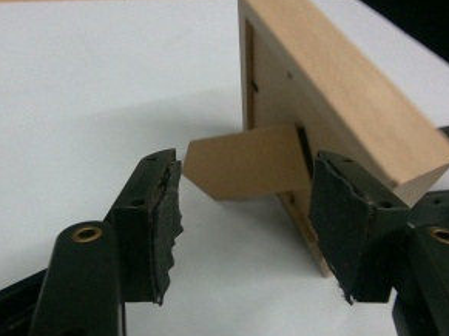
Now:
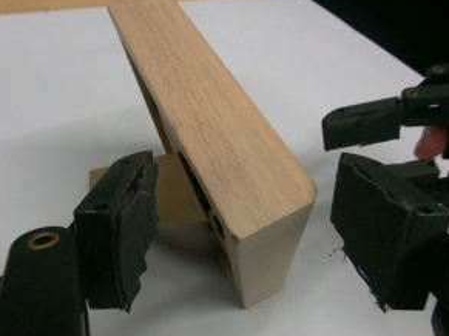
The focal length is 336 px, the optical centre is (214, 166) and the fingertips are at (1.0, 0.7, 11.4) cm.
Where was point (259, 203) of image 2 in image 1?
[411, 157]
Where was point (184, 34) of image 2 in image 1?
[315, 17]
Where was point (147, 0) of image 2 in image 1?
out of view
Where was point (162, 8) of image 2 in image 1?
out of view
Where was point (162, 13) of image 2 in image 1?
out of view
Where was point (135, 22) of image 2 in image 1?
[267, 4]
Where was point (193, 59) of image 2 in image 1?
[329, 38]
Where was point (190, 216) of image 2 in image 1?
[293, 183]
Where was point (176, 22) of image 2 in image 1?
[306, 6]
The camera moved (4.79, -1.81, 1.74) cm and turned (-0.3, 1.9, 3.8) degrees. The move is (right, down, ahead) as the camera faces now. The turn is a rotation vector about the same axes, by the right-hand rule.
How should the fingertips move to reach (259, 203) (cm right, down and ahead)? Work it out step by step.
Match in image 1: (411, 157)
Lens distortion: small
Without the rotation = (411, 157) rotated by (0.3, -1.9, -3.8) degrees = (395, 143)
Parallax in x = 395 - 259 = 136 px
Pixels from centre = 395 - 214 = 181 px
Depth = (focal length * move right - pixels from centre * move ahead) / parallax = (336 * 4.79 - 181 * 1.74) / 136 = (1609.44 - 314.94) / 136 = 1294.5 / 136 = 9.5 cm
Right of the camera = (x - centre x) * depth / focal length = (259 - 214) * 9.5 / 336 = 1.3 cm
Down from the camera = (y - centre y) * depth / focal length = (203 - 166) * 9.5 / 336 = 1.0 cm
From the fingertips = (right, down, depth) - fingertips = (1.3, 1.0, 9.5) - (1.0, 0.7, 11.4) = (0.3, 0.3, -1.9) cm
Between the fingers? yes
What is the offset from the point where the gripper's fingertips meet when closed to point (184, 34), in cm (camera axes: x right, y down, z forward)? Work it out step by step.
Match in image 1: (315, 17)
Lens distortion: small
Without the rotation = (315, 17) rotated by (0.3, -1.9, -3.8) degrees = (293, 10)
Parallax in x = 293 - 184 = 109 px
Pixels from centre = 293 - 214 = 79 px
Depth = (focal length * move right - pixels from centre * move ahead) / parallax = (336 * 4.79 - 79 * 1.74) / 109 = (1609.44 - 137.46) / 109 = 1471.98 / 109 = 13.5 cm
Right of the camera = (x - centre x) * depth / focal length = (184 - 214) * 13.5 / 336 = -1.2 cm
Down from the camera = (y - centre y) * depth / focal length = (34 - 166) * 13.5 / 336 = -5.3 cm
From the fingertips = (right, down, depth) - fingertips = (-1.2, -5.3, 13.5) - (1.0, 0.7, 11.4) = (-2.2, -6.0, 2.1) cm
Between the fingers? no
